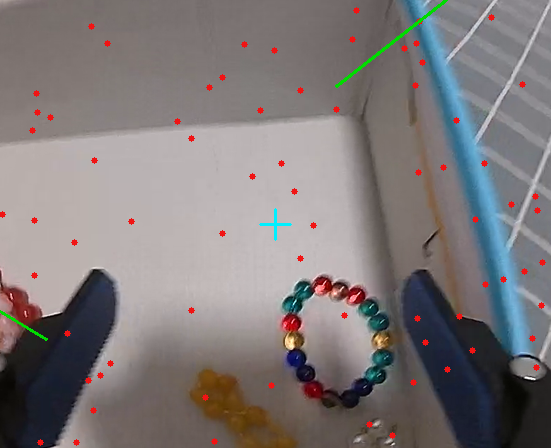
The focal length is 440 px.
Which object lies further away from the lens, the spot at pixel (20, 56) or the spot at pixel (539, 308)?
The spot at pixel (539, 308)
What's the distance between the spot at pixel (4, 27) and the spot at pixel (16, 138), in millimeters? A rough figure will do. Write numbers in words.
One hundred five millimetres
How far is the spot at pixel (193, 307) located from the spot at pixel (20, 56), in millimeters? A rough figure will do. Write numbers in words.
One hundred sixty-five millimetres
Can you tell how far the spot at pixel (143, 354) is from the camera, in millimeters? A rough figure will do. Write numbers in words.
Two hundred seventeen millimetres
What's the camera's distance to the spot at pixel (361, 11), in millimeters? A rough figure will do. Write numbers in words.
One hundred eighty-seven millimetres
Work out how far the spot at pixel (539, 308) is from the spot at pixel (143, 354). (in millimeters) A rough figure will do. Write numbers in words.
Two hundred twenty-four millimetres
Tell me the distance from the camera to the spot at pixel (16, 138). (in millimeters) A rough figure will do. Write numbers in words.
Two hundred fifty-eight millimetres
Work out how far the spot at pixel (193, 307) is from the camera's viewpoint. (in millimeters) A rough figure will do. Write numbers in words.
Two hundred twenty-seven millimetres
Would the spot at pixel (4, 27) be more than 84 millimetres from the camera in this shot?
Yep
